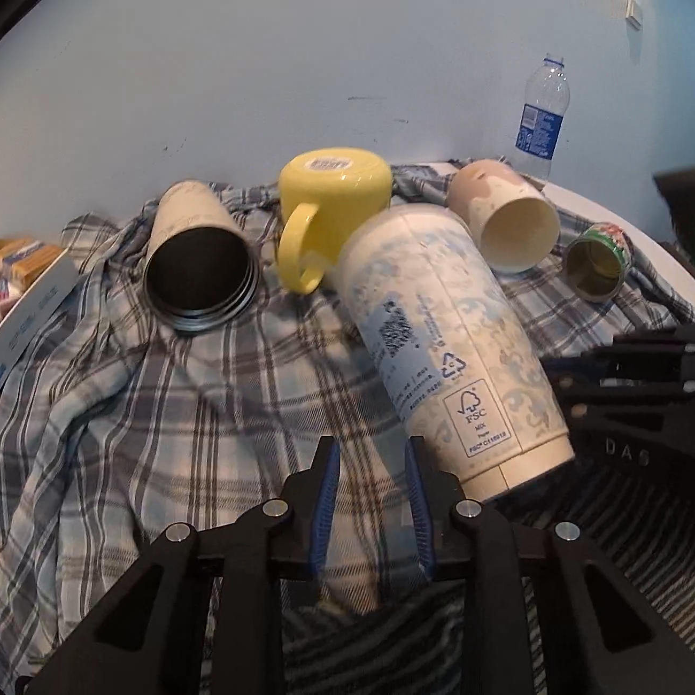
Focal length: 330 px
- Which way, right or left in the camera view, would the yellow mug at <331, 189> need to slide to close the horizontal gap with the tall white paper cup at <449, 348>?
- Right.
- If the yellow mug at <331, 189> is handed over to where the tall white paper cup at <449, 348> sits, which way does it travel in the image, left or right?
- Right.
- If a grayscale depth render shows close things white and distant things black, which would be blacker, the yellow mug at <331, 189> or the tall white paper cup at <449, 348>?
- The yellow mug.
